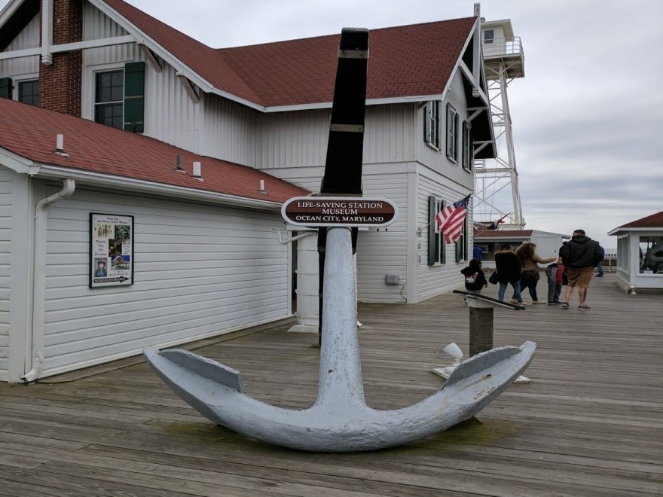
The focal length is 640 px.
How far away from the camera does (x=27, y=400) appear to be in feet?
19.8

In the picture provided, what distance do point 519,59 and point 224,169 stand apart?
28114 millimetres

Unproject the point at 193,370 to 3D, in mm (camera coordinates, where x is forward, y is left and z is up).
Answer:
(4566, 990, -877)

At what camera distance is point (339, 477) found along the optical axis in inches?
161

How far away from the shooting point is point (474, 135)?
24438 mm

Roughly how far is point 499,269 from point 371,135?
460 cm

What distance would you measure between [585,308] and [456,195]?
23.1ft

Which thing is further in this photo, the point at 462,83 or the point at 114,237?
the point at 462,83

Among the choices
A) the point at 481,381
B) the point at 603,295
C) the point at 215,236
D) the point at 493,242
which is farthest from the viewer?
the point at 493,242

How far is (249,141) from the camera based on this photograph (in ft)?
54.6

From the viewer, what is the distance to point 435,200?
17469 millimetres

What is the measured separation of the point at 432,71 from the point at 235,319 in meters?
8.44

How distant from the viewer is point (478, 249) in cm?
2514

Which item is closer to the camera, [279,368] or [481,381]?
[481,381]

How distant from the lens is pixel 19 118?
8.30 meters

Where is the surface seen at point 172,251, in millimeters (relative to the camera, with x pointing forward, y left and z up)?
(9250, 2311, -38)

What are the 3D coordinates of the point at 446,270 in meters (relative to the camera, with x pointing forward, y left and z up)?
(19.88, -3.58, -0.69)

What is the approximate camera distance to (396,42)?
18.1 meters

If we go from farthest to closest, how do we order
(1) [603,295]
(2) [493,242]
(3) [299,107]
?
(2) [493,242], (1) [603,295], (3) [299,107]

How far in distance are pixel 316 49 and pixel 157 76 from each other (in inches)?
235

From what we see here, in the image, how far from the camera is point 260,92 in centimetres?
1678

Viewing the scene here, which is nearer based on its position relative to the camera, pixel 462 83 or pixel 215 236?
pixel 215 236

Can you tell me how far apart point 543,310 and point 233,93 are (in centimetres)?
866
